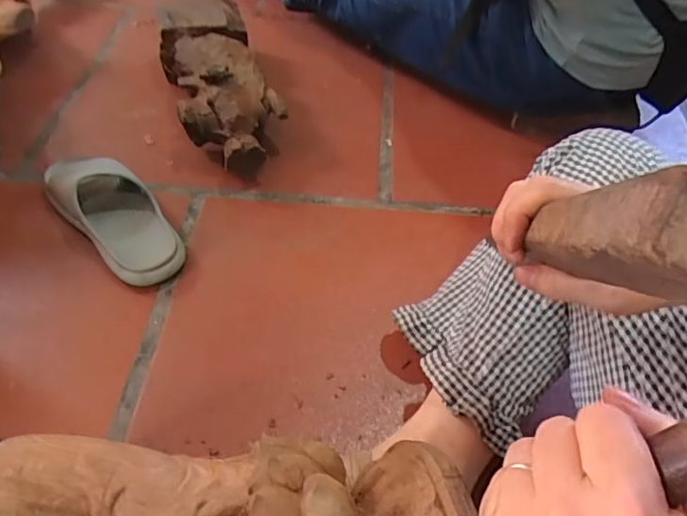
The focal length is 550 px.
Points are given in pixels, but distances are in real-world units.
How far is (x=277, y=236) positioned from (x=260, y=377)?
19.5 centimetres

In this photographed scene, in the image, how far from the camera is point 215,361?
58.5cm

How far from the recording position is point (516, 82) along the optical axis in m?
0.758

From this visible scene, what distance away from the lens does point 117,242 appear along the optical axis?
63.9cm

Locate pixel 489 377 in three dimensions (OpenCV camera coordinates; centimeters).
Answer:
(12.9, 10.6, 48.5)

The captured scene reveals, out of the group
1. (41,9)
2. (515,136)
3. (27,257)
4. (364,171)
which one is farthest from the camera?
(41,9)

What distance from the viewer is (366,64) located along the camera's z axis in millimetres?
940

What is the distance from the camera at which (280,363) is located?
1.927 feet

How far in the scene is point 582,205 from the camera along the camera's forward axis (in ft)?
0.764

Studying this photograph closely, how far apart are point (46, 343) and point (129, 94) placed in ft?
1.485

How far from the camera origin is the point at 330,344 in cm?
60.4

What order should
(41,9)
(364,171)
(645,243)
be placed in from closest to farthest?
(645,243)
(364,171)
(41,9)

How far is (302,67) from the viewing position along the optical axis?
0.918m

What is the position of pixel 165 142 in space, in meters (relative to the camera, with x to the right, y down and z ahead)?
(-0.261, -0.169, 0.801)

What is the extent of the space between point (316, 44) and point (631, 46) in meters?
0.508

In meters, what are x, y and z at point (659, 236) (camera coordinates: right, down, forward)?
(0.092, -0.006, 0.159)

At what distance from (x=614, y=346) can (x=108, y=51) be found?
900mm

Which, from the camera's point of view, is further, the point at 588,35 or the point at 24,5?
the point at 24,5

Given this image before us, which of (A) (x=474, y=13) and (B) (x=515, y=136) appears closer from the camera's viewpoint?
(A) (x=474, y=13)

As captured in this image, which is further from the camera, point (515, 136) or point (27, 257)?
point (515, 136)

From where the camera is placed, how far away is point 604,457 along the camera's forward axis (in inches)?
8.08

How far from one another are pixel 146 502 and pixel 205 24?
731mm

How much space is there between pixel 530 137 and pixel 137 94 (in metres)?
0.628
